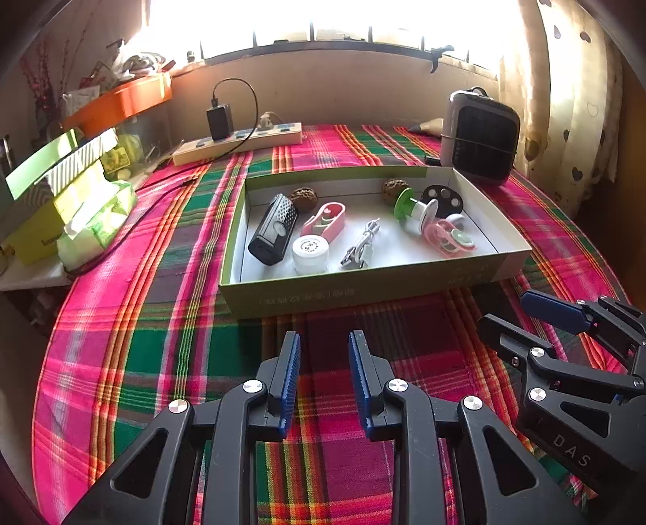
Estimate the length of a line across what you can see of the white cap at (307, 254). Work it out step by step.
Physical size ≈ 2.6 cm
Edge pixels: (292, 256), (329, 253)
Size in the image = √((329 − 292)² + (256 − 253)²) = 37 px
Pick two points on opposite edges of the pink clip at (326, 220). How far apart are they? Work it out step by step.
Physical size ≈ 3.0 cm
Edge pixels: (311, 216), (344, 225)
Size in the image = √((344 − 311)² + (225 − 216)²) = 34 px
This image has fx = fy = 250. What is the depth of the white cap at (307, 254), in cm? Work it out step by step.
Distance from the camera = focal length × physical size / size in the image = 250 × 2.6 / 37 = 17.6 cm
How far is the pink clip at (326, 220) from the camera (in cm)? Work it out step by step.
Distance from the camera = focal length × physical size / size in the image = 250 × 3.0 / 34 = 22.1 cm
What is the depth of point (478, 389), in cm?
12.1
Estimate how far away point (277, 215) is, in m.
0.20
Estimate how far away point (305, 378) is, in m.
0.14
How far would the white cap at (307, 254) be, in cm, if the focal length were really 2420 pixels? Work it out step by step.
Distance from the camera = focal length × physical size / size in the image = 2420 × 2.6 / 37 = 170.1 cm
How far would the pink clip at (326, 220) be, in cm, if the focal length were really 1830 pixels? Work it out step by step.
Distance from the camera = focal length × physical size / size in the image = 1830 × 3.0 / 34 = 161.5 cm
